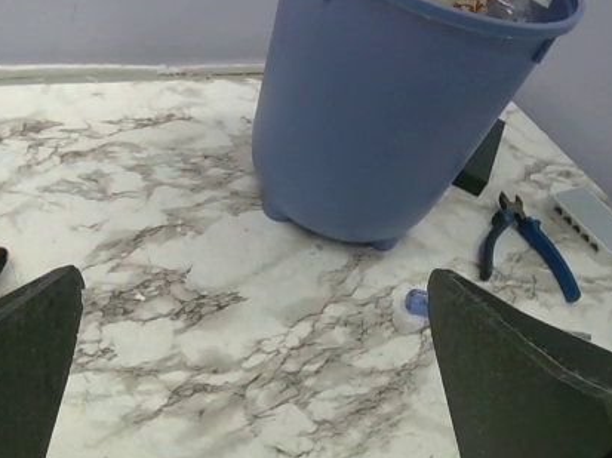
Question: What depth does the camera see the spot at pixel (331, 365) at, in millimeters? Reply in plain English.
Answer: The camera is 494 mm from the spot at pixel (331, 365).

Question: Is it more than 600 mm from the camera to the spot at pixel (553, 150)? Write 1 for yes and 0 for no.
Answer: 1

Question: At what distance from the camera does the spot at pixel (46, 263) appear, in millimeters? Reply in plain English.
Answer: Close to 480 mm.

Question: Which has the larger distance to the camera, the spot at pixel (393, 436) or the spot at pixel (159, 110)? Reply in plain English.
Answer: the spot at pixel (159, 110)

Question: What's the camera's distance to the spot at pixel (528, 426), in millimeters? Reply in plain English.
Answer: Approximately 93 mm.

